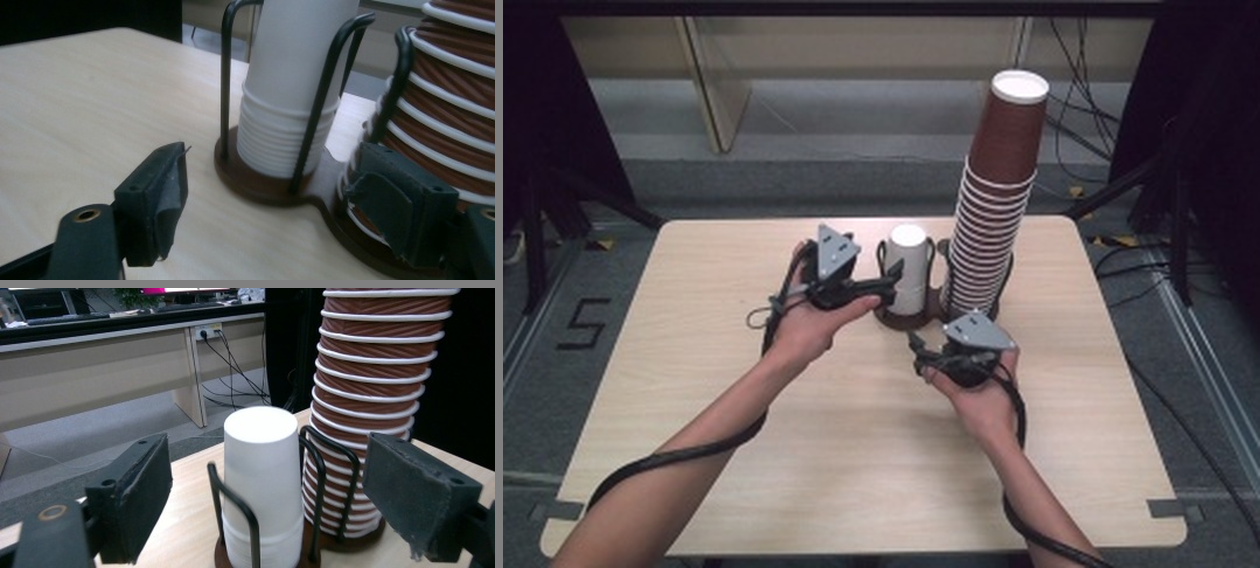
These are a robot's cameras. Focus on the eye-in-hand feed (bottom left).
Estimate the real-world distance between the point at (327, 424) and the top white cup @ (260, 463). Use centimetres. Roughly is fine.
Somewhere around 8 centimetres.

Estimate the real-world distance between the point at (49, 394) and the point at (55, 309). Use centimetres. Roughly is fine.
Somewhere around 303 centimetres.

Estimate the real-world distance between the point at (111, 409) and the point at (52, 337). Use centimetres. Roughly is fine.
Somewhere around 144 centimetres.

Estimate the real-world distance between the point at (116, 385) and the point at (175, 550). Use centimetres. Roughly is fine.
Somewhere around 131 centimetres.

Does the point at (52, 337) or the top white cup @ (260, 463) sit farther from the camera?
The point at (52, 337) is the farther one.

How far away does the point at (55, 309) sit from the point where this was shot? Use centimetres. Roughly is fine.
I'd say 336 centimetres.

